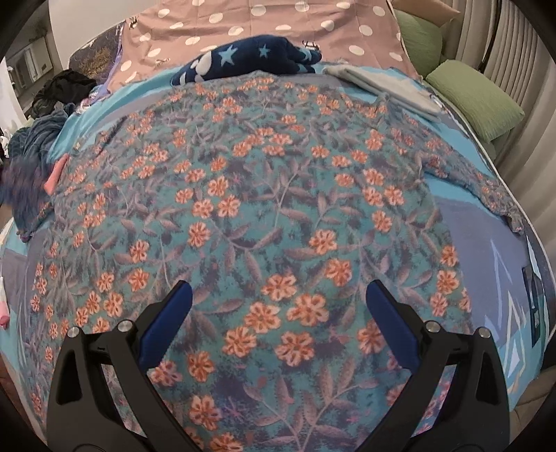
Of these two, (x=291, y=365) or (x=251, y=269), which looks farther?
(x=251, y=269)

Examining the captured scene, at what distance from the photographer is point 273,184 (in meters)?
0.173

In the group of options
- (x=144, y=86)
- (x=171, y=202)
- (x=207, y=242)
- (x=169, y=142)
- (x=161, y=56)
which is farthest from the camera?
(x=161, y=56)

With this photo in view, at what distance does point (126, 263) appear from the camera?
0.443 ft

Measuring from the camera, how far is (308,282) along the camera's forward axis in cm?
13.0

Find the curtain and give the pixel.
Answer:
(503, 45)

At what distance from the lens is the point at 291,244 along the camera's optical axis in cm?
14.5

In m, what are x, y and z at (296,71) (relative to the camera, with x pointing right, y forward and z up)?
(0.038, 0.366, 0.311)

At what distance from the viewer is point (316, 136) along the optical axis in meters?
0.210

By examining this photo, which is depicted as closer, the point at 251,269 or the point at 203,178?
the point at 251,269

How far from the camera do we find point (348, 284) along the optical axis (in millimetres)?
126

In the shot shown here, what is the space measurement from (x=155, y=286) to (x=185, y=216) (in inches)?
2.34

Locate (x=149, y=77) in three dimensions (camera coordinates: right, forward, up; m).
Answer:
(-0.480, 0.555, 0.537)

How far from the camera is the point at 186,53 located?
23.36 inches

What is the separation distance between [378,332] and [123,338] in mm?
130

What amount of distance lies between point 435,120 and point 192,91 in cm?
45.7

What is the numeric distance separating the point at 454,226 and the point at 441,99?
71.0cm

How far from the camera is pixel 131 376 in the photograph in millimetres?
39
